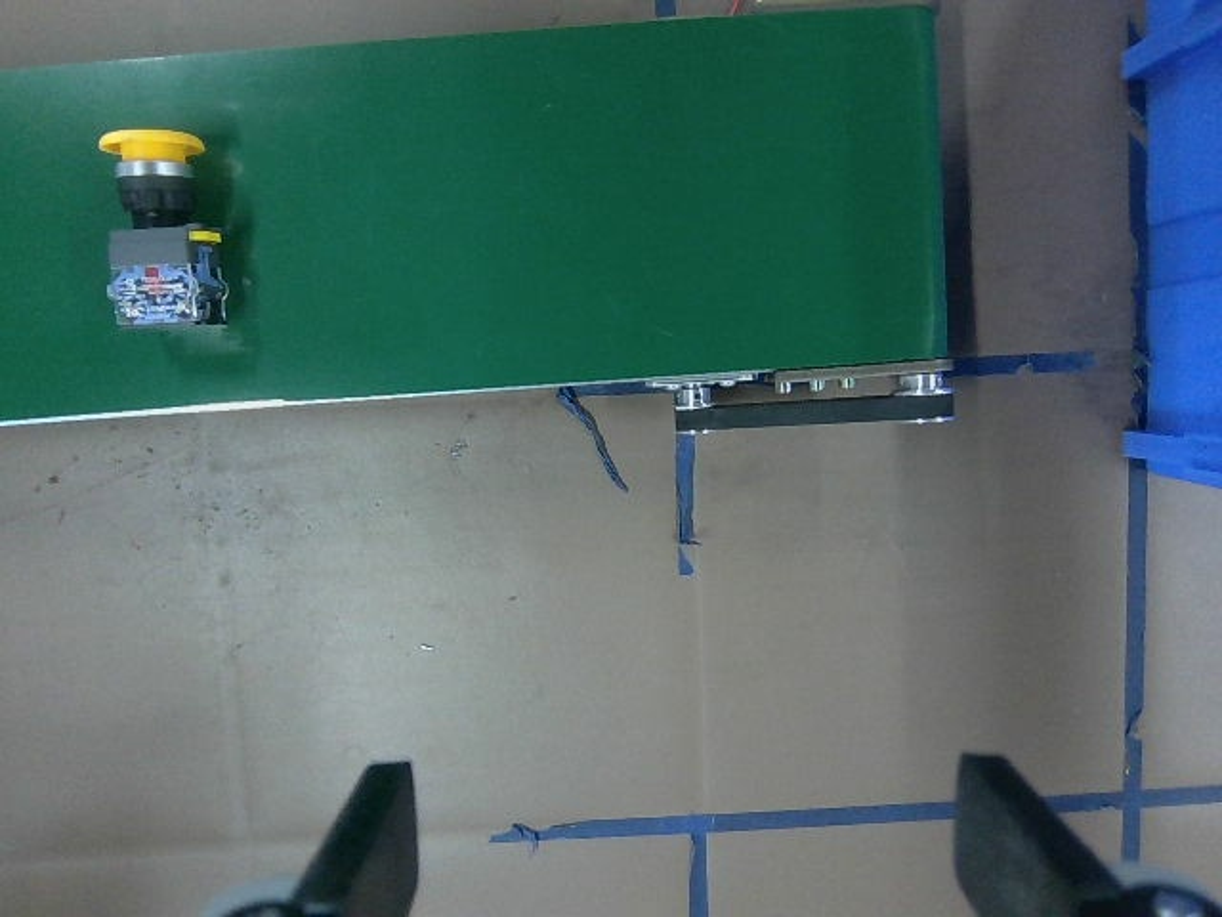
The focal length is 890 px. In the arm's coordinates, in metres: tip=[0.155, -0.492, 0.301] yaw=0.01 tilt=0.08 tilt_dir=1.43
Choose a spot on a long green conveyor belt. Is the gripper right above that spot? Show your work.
Long green conveyor belt: pixel (676, 195)
Going straight down, the gripper lands at: (633, 550)
Error right in the picture ≈ 0.021 m
Error up in the picture ≈ 0.164 m
Picture right, in the arm's axes = (cos(yaw), sin(yaw)) = (cos(0.01), sin(0.01)) = (1.000, 0.010)
Picture up, in the arm's axes = (-sin(yaw), cos(yaw)) = (-0.010, 1.000)
Move = error right * picture right + error up * picture up = 0.021 * (1.000, 0.010) + 0.164 * (-0.010, 1.000) = (0.019, 0.164) m
Target = tip + move = (0.155, -0.492) + (0.019, 0.164) = (0.174, -0.328) m
Distance to move = sqrt(0.019^2 + 0.164^2) = 0.165 m
Lined up (within 0.02 m)? 0.165 >= 0.02, so no
